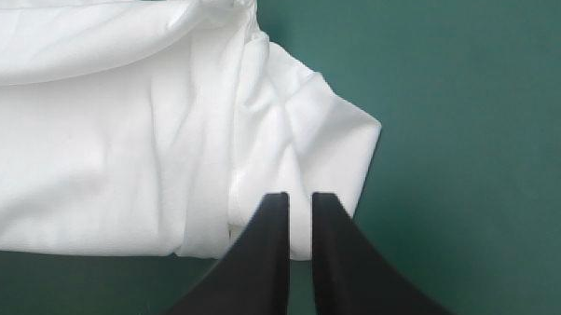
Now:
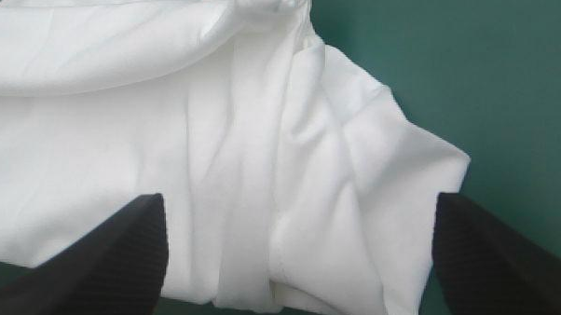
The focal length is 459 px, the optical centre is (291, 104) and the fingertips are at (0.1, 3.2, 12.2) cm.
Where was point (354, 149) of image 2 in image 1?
[294, 119]
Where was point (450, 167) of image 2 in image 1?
[367, 132]
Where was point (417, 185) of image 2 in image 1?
[342, 147]
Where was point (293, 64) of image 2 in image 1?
[244, 52]
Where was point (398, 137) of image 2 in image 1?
[327, 107]
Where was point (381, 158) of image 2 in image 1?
[315, 125]
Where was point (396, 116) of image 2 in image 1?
[326, 91]
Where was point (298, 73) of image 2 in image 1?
[249, 58]
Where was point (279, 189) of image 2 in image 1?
[235, 150]
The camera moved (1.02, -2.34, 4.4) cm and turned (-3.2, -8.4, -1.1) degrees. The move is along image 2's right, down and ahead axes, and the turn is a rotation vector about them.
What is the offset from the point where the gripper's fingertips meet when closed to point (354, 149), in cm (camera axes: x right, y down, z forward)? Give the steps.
In image 1: (294, 119)
Lens distortion: small
Corrected for the turn = (294, 119) rotated by (3.2, 8.4, 1.1) degrees = (362, 94)
Disparity in y = 94 - 149 = -55 px
Pixels from centre = 94 - 104 = -10 px
Depth = (focal length · move down - pixels from centre · move ahead) / disparity = (459 · (-2.34) - (-10) · 4.4) / (-55) = (-1074.06 - (-44)) / (-55) = -1030.06 / (-55) = 18.7 cm
Right of the camera = (x - centre x) · depth / focal length = (354 - 291) · 18.7 / 459 = 2.6 cm
Down from the camera = (y - centre y) · depth / focal length = (149 - 104) · 18.7 / 459 = 1.8 cm
From the fingertips = (right, down, depth) - fingertips = (2.6, 1.8, 18.7) - (0.1, 3.2, 12.2) = (2.5, -1.4, 6.5) cm
Would the fingertips close on that exact spot? no
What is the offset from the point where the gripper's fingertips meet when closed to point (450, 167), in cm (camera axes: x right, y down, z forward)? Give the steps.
In image 1: (367, 132)
Lens distortion: small
Corrected for the turn = (367, 132) rotated by (3.2, 8.4, 1.1) degrees = (438, 109)
Disparity in y = 109 - 167 = -58 px
Pixels from centre = 109 - 104 = 5 px
Depth = (focal length · move down - pixels from centre · move ahead) / disparity = (459 · (-2.34) - 5 · 4.4) / (-58) = (-1074.06 - 22) / (-58) = -1096.06 / (-58) = 18.9 cm
Right of the camera = (x - centre x) · depth / focal length = (450 - 291) · 18.9 / 459 = 6.5 cm
Down from the camera = (y - centre y) · depth / focal length = (167 - 104) · 18.9 / 459 = 2.6 cm
From the fingertips = (right, down, depth) - fingertips = (6.5, 2.6, 18.9) - (0.1, 3.2, 12.2) = (6.4, -0.6, 6.7) cm
Would the fingertips close on that exact spot? no
